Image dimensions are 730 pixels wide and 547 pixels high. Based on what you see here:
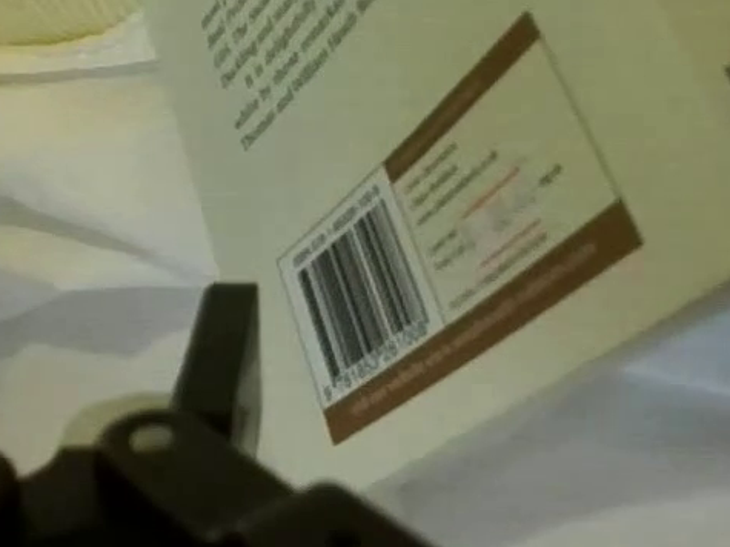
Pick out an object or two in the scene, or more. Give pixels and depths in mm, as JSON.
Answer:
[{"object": "book", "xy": [424, 37], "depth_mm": 187}]

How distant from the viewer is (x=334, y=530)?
0.09 metres

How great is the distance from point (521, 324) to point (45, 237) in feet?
0.77

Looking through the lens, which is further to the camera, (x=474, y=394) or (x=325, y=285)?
(x=325, y=285)

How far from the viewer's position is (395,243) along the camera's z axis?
20.1 cm

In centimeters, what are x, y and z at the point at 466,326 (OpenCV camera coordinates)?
(1.7, 0.9, 18.7)

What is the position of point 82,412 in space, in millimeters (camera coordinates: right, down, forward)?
(-94, 46, 378)

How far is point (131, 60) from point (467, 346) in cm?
18.9

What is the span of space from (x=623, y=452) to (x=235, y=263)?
0.10 metres

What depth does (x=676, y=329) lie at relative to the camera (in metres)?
0.16

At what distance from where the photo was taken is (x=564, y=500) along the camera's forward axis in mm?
196

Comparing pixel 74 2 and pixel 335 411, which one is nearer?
pixel 335 411

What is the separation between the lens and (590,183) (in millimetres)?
162

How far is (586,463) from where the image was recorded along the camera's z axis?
0.628 feet

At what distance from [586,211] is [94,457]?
0.08 meters

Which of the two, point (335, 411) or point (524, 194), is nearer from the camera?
point (524, 194)

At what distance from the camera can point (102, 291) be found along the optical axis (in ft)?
1.15

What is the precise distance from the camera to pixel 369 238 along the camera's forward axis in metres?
0.21
